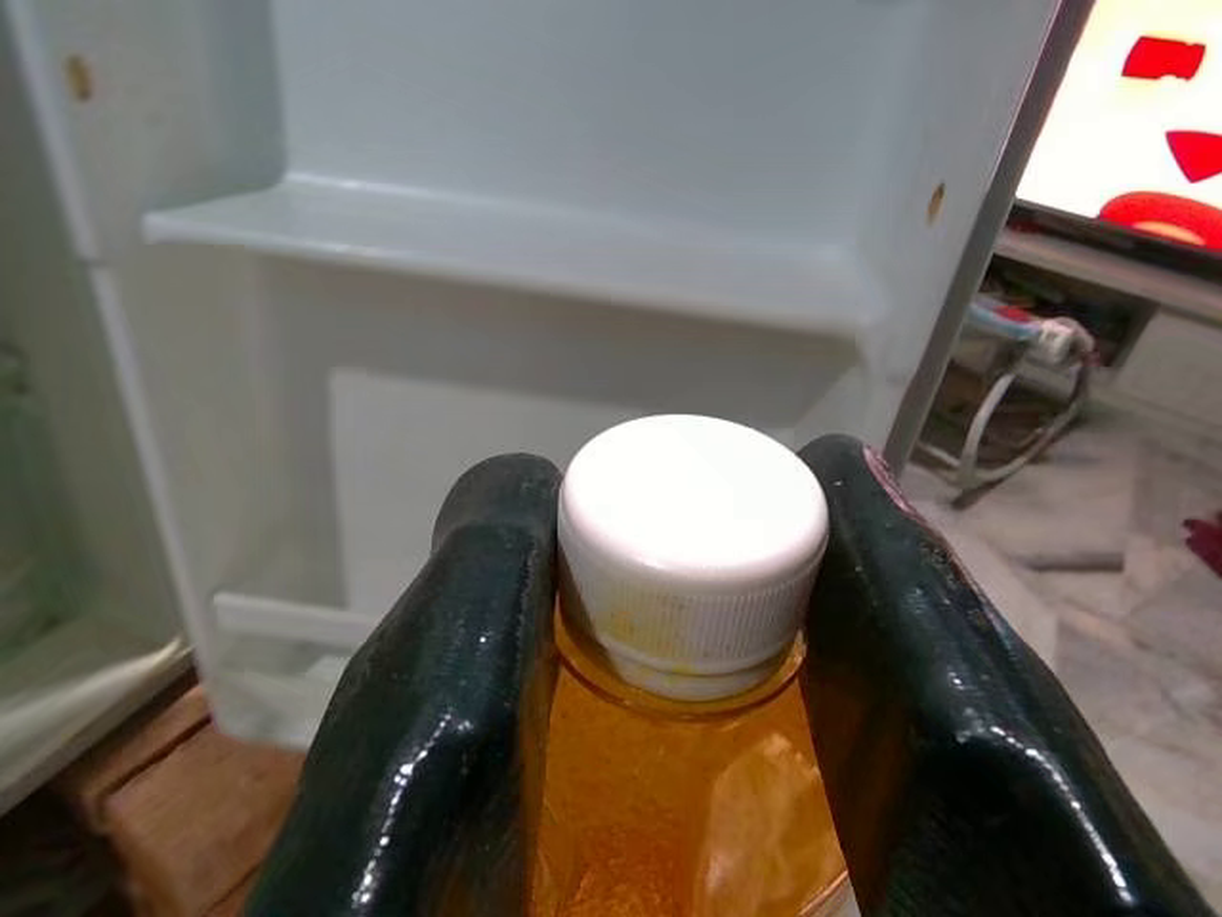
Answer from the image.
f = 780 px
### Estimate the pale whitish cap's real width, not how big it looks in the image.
2.5 cm

